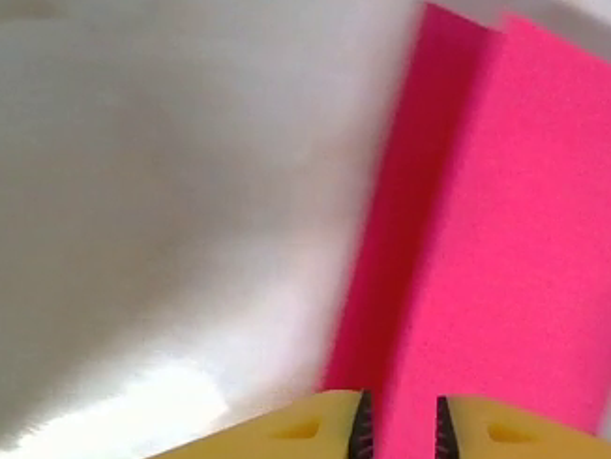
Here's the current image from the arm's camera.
Prompt: the depth at the point at (42,358)?
Response: 0.099 m

Prompt: Need depth of the point at (229,150) from the camera.
Response: 0.105 m

Prompt: Quick one: the point at (132,216) or the point at (297,355), which is farther out from the camera?
Response: the point at (297,355)

Prompt: Tell me the distance from the viewpoint to the point at (167,283).
Response: 0.106 m

Prompt: How far away does the point at (229,156) sit from the point where this was shot?
Response: 0.105 m

Prompt: Can you tell how far the point at (394,40) is from the camera?
Response: 0.115 m

